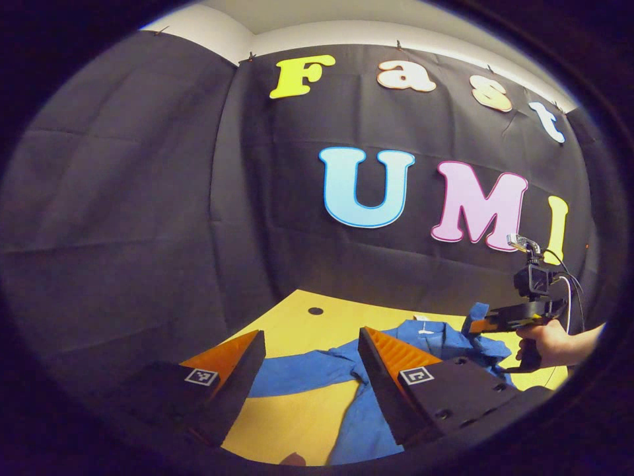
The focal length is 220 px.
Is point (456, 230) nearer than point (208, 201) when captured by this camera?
Yes

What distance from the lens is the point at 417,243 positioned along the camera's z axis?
0.692 m

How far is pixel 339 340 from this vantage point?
20.65 inches

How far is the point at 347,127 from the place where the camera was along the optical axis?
0.698 m

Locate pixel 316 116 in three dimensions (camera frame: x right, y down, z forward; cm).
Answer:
(0.2, -55.2, 72.1)

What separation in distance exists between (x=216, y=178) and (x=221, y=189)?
6.4 cm

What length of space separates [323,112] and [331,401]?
102.3cm

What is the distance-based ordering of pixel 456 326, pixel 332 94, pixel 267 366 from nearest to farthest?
pixel 267 366
pixel 456 326
pixel 332 94

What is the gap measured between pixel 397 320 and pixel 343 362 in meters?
0.317

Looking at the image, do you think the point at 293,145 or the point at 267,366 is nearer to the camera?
the point at 267,366

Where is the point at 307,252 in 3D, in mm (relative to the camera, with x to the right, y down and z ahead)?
(-39, 68, 854)

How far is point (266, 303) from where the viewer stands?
100.2 cm

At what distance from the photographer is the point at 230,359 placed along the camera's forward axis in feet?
0.295

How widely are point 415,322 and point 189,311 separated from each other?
2.881 ft

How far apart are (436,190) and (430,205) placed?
65mm

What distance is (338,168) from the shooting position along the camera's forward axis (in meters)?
0.735

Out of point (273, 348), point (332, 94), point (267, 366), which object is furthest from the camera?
point (332, 94)

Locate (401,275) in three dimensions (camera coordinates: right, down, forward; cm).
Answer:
(31.6, 15.7, 73.6)

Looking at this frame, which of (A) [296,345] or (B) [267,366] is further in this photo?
(A) [296,345]

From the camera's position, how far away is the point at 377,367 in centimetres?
9.0

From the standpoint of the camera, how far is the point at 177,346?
632 millimetres

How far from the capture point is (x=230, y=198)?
2.750ft

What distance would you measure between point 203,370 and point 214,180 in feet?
2.984
